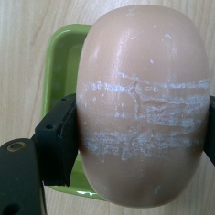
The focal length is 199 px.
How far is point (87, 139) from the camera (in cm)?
7.7
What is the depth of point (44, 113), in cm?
15.5
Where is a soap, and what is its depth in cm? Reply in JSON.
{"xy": [143, 105], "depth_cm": 6.9}
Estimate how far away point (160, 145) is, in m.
0.072
